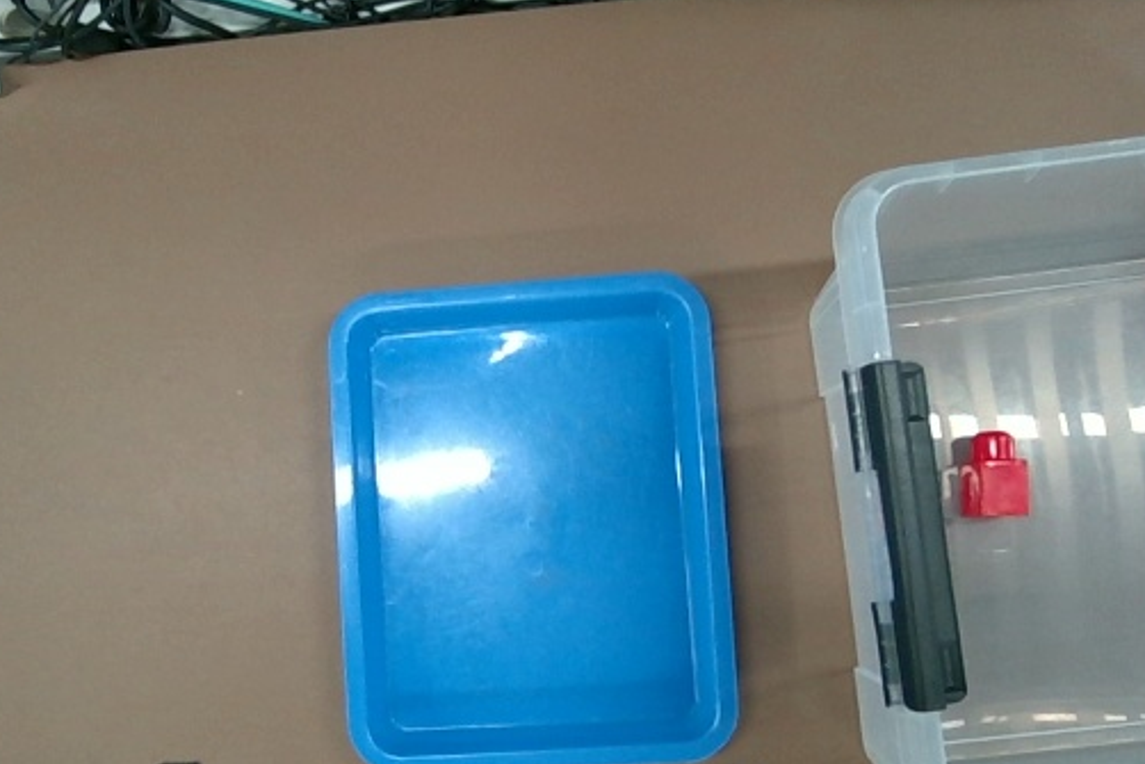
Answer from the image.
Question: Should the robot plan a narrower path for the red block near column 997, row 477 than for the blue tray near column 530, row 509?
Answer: Yes.

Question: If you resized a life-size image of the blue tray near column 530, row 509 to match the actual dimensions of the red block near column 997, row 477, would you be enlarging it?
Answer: No.

